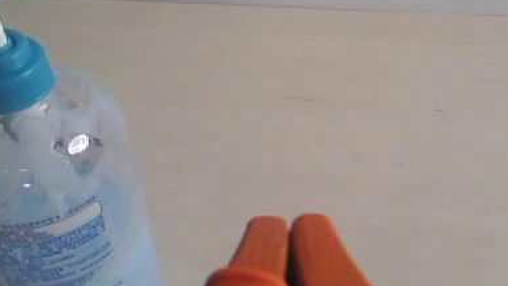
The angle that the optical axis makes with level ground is 46°.
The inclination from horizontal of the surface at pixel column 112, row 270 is 89°.
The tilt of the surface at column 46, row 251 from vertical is 0°.
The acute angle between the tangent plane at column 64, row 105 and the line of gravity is 46°.
